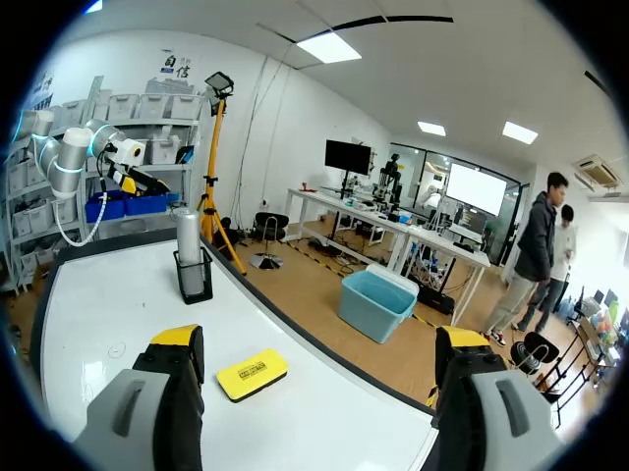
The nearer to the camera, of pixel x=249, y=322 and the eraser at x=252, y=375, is the eraser at x=252, y=375.
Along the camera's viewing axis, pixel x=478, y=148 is 354 cm out.
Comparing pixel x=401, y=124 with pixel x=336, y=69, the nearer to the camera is pixel x=336, y=69.
